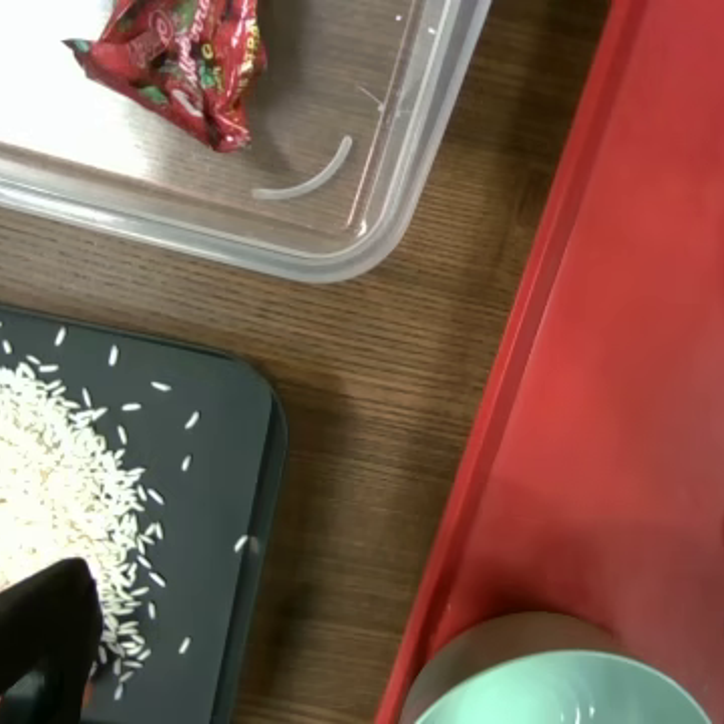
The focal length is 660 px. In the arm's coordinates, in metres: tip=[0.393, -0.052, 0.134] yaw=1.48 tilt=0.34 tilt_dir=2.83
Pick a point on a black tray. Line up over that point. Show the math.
Black tray: at (220, 509)
Going straight down, the gripper lands at: (384, 406)
Error right in the picture ≈ -0.059 m
Error up in the picture ≈ -0.037 m
Picture right, in the arm's axes = (cos(yaw), sin(yaw)) = (cos(1.48), sin(1.48)) = (0.091, 0.996)
Picture up, in the arm's axes = (-sin(yaw), cos(yaw)) = (-0.996, 0.091)
Move = error right · picture right + error up · picture up = -0.059 · (0.091, 0.996) + (-0.037) · (-0.996, 0.091) = (0.031, -0.062) m
Target = tip + move = (0.393, -0.052) + (0.031, -0.062) = (0.424, -0.114) m
Distance to move = √(0.031² + (-0.062)²) = 0.069 m
Lined up before moving (within 0.02 m)? 0.069 ≥ 0.02, so no
